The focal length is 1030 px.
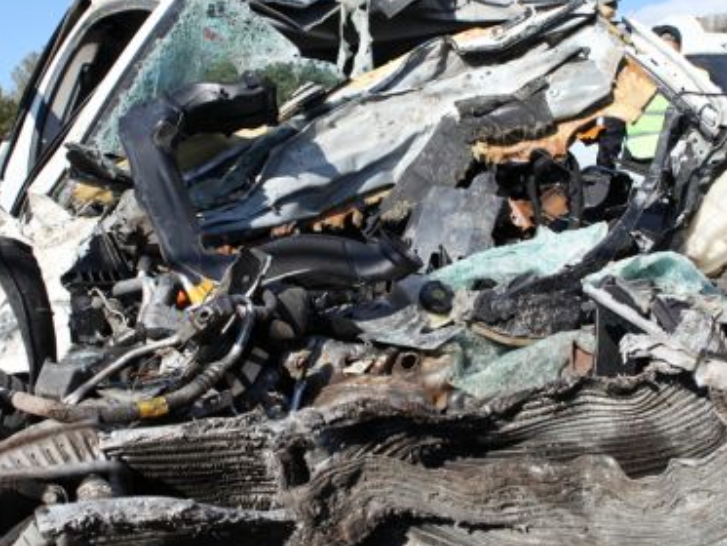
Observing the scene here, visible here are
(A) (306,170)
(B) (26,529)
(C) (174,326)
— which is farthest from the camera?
(A) (306,170)

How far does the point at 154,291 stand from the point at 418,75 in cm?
198

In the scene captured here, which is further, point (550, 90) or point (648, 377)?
point (550, 90)

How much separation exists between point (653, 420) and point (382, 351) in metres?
0.87

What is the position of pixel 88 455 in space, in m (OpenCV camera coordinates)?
(-0.53, 0.35, 2.06)

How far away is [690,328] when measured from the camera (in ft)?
7.17

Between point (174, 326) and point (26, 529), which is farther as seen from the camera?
point (174, 326)

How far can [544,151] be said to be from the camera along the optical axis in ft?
13.8

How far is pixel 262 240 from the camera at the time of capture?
3840mm

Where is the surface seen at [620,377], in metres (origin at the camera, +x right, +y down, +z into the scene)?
(0.53, 0.21, 2.09)

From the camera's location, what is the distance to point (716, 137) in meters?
3.91

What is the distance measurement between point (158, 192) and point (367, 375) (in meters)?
0.99

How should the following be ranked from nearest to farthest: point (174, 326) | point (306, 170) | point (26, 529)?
1. point (26, 529)
2. point (174, 326)
3. point (306, 170)

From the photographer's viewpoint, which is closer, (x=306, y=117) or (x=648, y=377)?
(x=648, y=377)

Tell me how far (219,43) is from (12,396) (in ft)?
6.80

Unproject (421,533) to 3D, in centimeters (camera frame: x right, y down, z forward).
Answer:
(12, 52, 207)

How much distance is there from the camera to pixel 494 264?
10.8 ft

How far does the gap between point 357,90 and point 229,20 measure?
670 mm

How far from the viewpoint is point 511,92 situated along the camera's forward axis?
173 inches

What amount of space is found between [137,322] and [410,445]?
1089 mm

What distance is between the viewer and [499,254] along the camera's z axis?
3.38m

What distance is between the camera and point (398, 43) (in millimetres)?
5102

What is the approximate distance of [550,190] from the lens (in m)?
4.09
